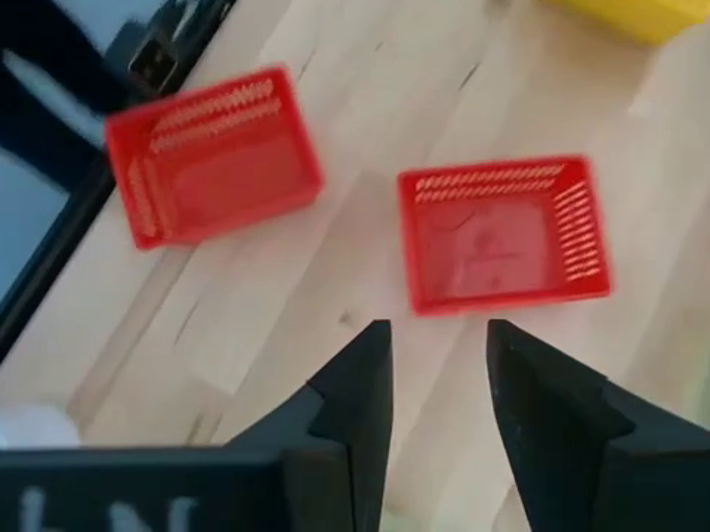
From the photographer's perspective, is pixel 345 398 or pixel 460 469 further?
pixel 460 469

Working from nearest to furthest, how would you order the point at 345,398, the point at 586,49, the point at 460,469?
the point at 345,398 → the point at 460,469 → the point at 586,49

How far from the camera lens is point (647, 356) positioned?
0.382m

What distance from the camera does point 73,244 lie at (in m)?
0.450

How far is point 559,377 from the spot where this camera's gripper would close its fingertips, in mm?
37

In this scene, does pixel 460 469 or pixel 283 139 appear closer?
pixel 460 469

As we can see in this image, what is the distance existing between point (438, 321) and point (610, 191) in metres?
0.195

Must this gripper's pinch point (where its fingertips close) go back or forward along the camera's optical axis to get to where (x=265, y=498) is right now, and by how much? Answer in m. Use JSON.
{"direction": "back", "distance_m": 0.073}

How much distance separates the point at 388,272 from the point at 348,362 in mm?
335

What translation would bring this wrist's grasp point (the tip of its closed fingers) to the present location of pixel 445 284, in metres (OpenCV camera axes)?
(0.059, -0.003, 0.296)

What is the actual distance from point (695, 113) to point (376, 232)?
31.8cm

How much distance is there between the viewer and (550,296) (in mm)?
355

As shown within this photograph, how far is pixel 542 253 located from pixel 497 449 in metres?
0.170

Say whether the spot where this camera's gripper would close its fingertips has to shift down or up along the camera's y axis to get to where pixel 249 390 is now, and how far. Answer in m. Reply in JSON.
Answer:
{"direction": "down", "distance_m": 0.087}

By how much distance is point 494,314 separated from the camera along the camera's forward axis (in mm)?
399

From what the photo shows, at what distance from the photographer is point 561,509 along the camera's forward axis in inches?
2.62

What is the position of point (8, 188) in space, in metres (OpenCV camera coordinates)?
(-0.969, -0.218, 1.410)

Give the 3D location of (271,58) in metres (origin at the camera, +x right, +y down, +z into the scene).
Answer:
(-0.079, -0.198, 0.460)

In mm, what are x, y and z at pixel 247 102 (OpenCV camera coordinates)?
(-91, -141, 417)

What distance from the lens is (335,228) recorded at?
425 mm

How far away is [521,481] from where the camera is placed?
0.270 feet

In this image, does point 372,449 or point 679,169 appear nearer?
point 372,449

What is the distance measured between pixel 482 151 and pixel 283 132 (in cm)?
18.3

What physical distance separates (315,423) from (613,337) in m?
0.398

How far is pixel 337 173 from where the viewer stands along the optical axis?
0.434 metres

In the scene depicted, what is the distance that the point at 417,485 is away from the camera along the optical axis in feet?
1.266

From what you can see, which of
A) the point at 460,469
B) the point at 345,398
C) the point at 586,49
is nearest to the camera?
the point at 345,398
